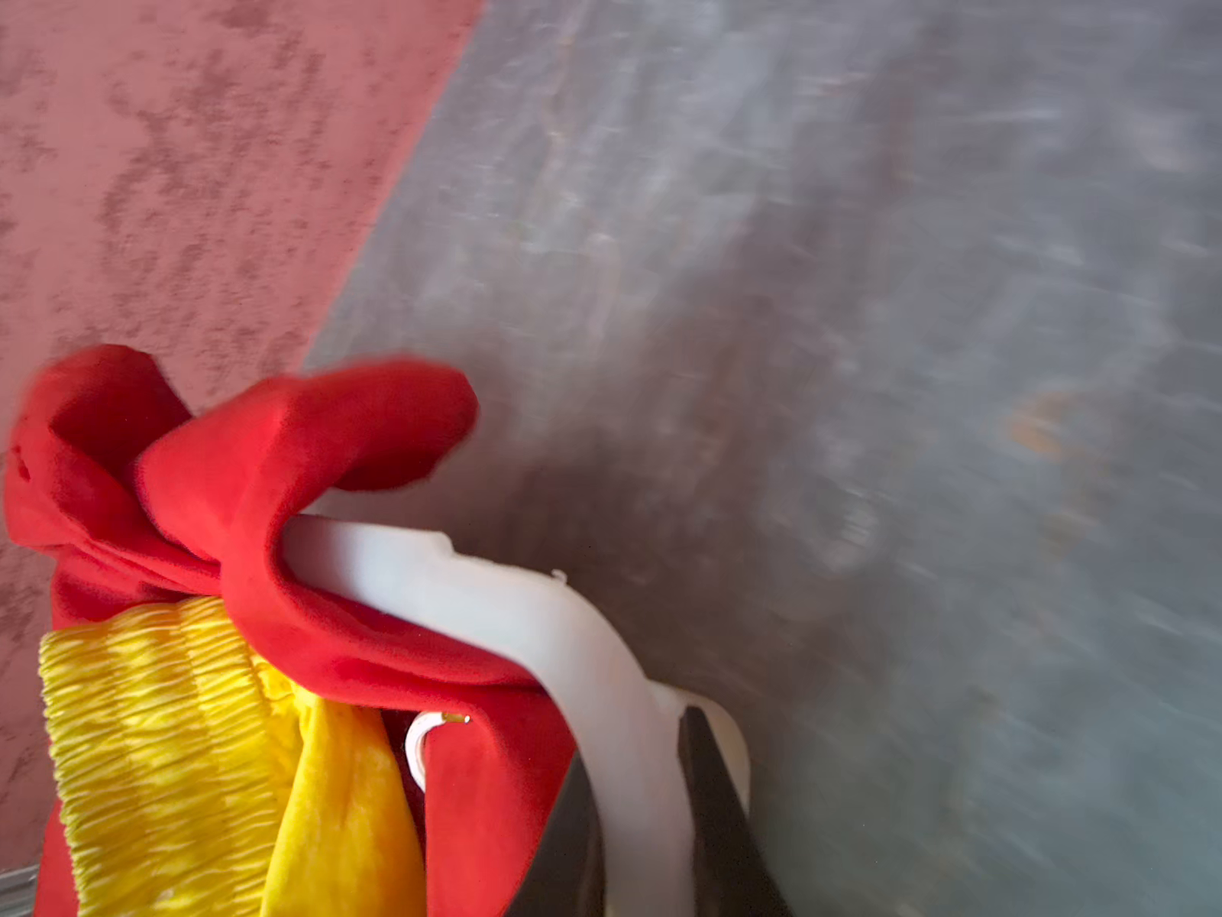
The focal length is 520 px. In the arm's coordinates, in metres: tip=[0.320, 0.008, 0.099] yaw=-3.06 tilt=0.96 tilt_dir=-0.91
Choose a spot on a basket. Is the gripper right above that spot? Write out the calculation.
Basket: pixel (468, 587)
Where the gripper would land: (797, 686)
Offset right in the picture ≈ -0.013 m
Offset up in the picture ≈ 0.025 m
Picture right, in the arm's axes = (cos(yaw), sin(yaw)) = (cos(-3.06), sin(-3.06)) = (-0.997, -0.082)
Picture up, in the arm's axes = (-sin(yaw), cos(yaw)) = (0.082, -0.997)
Move = offset right * picture right + offset up * picture up = -0.013 * (-0.997, -0.082) + 0.025 * (0.082, -0.997) = (0.015, -0.024) m
New position = tip + move = (0.320, 0.008) + (0.015, -0.024) = (0.335, -0.016) m
Length of the move = sqrt(0.015^2 + (-0.024)^2) = 0.028 m
Lined up (within 0.02 m)? 0.028 >= 0.02, so no
